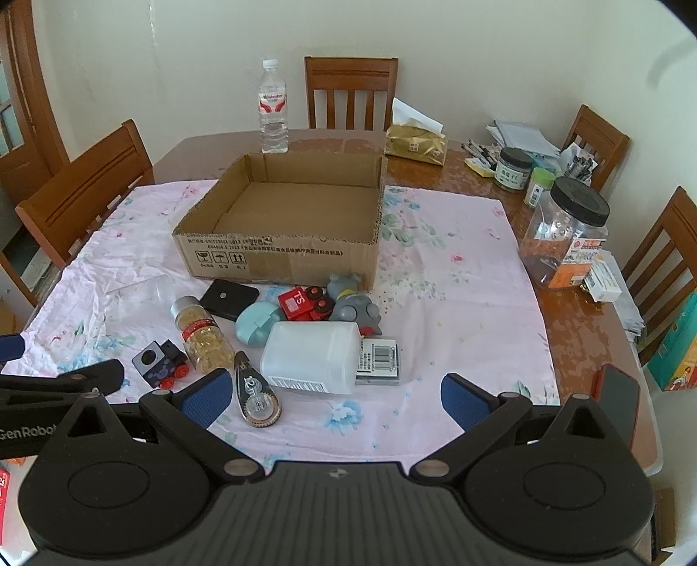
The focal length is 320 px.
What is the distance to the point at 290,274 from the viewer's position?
1.268 ft

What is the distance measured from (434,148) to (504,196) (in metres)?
0.178

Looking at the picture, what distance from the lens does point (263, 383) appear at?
310 millimetres

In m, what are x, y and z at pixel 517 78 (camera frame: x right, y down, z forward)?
(0.805, -0.993, 1.038)

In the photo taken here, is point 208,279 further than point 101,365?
Yes

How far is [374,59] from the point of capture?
3.474 ft

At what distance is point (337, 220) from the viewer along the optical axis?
473 mm

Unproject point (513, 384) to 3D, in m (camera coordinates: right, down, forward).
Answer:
(0.192, 0.094, 0.310)

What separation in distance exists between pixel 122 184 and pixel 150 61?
1037mm

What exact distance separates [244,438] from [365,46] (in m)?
1.425

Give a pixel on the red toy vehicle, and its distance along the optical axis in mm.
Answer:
(299,303), 353 mm

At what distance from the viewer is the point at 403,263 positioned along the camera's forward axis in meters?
0.433

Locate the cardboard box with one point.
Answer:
[279, 257]

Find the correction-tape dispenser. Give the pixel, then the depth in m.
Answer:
[257, 394], 0.301 m

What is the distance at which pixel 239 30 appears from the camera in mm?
988

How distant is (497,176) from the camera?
0.582 m

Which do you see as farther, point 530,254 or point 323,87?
point 323,87

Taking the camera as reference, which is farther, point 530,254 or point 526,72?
point 526,72

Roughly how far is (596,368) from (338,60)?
1355 mm

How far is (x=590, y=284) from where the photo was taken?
0.377m
